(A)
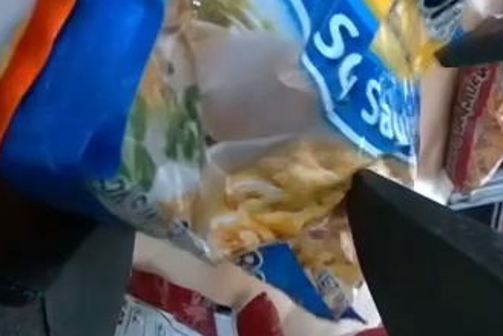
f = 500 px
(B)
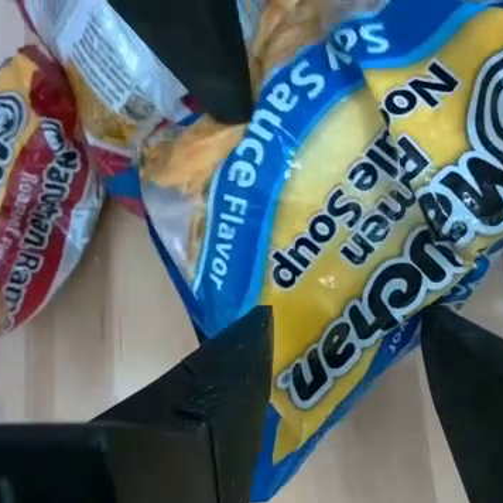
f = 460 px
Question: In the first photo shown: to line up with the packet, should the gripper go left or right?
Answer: right

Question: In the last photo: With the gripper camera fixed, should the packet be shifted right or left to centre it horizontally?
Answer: right

